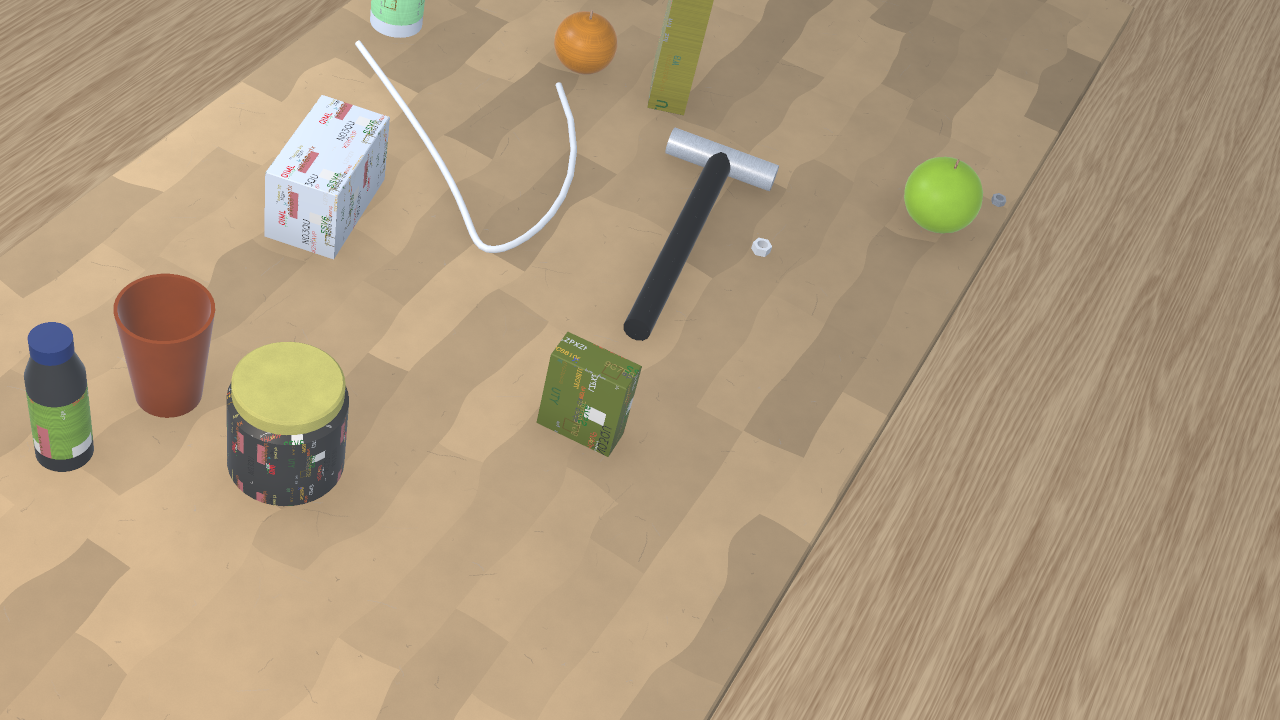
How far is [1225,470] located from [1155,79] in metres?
0.964

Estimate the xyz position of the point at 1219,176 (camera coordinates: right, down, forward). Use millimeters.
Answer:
(1021, -323, 2775)

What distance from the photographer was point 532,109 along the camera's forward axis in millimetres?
1575

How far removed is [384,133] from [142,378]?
1.115 feet

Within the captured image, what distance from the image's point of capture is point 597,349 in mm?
1249

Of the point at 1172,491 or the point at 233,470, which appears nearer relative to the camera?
the point at 233,470

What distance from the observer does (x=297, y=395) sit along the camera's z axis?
1.144 meters

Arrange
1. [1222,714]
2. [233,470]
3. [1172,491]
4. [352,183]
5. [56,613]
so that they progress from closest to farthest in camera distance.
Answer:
[56,613]
[233,470]
[352,183]
[1222,714]
[1172,491]

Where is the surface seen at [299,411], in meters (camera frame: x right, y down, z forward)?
(-0.245, 0.037, 1.134)

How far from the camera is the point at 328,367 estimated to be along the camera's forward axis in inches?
45.94

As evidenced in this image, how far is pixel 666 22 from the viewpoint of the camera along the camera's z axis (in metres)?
1.554

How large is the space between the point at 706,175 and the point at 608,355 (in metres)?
0.333

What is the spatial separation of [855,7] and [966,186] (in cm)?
38.5

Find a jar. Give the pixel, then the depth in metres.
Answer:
(286, 423), 1.126 metres

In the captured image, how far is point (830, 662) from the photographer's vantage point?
6.328ft

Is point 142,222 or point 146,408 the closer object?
point 146,408

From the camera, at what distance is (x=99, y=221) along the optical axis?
136.1 cm

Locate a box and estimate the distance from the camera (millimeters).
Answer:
(588, 393), 1248 millimeters

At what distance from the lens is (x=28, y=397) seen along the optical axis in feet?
3.706
